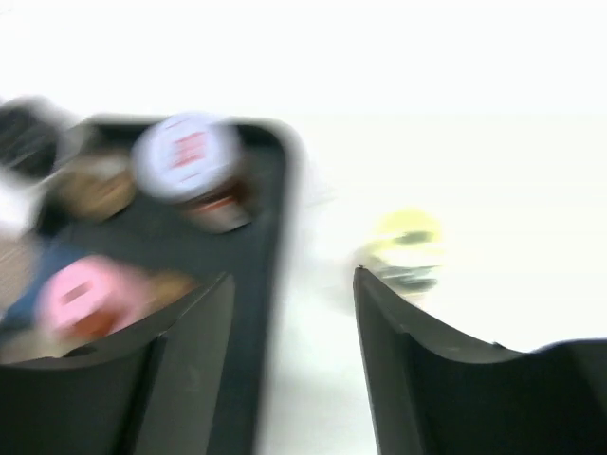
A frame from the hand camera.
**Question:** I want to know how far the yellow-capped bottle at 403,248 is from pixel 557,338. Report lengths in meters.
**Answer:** about 0.167 m

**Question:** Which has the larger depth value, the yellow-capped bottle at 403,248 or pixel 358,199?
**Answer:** pixel 358,199

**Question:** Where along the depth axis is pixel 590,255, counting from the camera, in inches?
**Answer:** about 11.2 in

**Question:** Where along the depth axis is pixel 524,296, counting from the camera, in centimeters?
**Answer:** about 28.4 cm

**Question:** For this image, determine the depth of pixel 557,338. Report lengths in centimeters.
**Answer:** about 27.2 cm

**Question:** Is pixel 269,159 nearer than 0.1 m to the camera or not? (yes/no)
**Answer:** no

